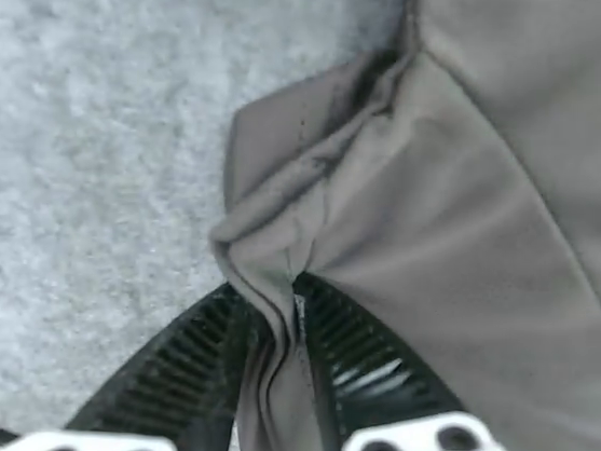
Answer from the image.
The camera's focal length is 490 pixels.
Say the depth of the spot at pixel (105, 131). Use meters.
0.096 meters
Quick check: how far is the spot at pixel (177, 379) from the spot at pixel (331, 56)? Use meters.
0.066 meters
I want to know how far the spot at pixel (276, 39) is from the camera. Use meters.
0.087 meters
